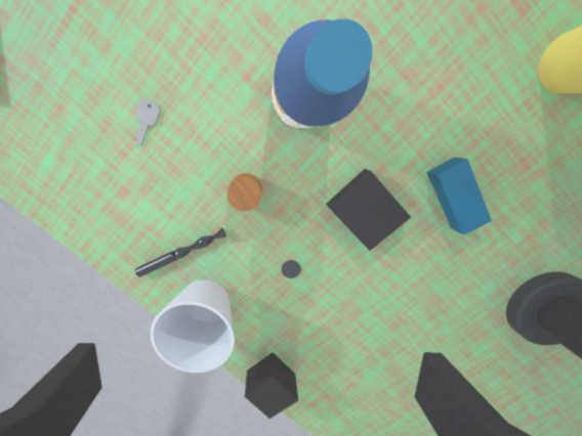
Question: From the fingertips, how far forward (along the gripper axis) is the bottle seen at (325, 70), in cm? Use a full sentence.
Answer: The axial distance from the jaws to the bottle seen at (325, 70) is 8.1 centimeters.

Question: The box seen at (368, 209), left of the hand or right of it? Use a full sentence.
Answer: To reach the box seen at (368, 209), the hand has to go right.

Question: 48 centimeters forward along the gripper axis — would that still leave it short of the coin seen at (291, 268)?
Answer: no

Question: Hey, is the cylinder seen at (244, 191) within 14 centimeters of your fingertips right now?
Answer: no

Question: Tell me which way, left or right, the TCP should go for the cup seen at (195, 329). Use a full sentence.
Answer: Relative to the gripper, the cup seen at (195, 329) is on the left.

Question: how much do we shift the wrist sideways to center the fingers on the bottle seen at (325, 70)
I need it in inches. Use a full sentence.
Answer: Taken left-right from the claw, the bottle seen at (325, 70) is located 1.2 inches right.

